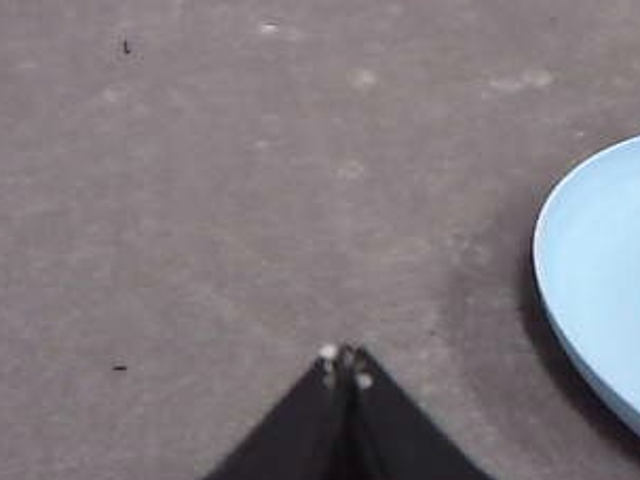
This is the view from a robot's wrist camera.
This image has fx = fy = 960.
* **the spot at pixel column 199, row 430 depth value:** 28.8 centimetres.
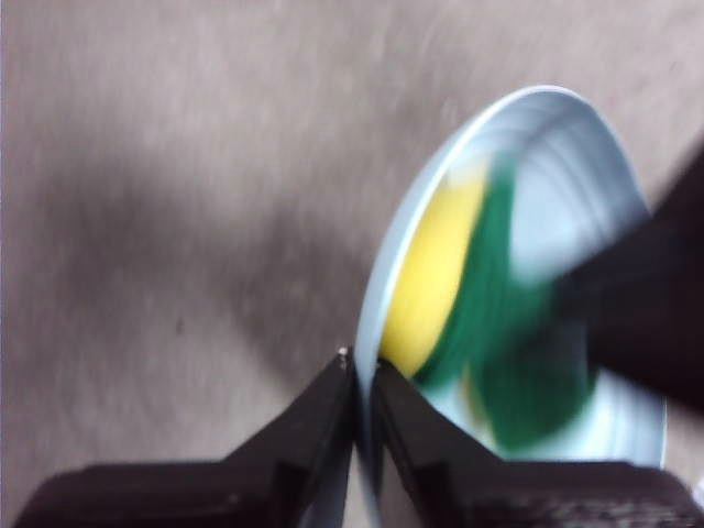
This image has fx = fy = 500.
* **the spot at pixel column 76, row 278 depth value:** 25.3 centimetres.
